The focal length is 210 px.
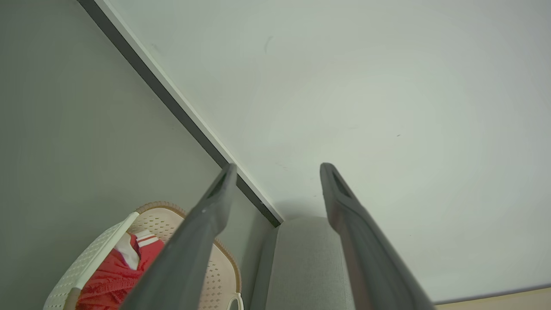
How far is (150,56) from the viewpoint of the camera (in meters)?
0.49

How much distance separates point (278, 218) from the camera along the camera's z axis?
0.75 meters

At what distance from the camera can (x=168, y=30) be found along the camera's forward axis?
455mm

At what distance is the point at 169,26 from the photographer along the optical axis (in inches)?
17.78

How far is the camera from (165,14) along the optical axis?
0.45 metres

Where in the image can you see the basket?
[91,258]
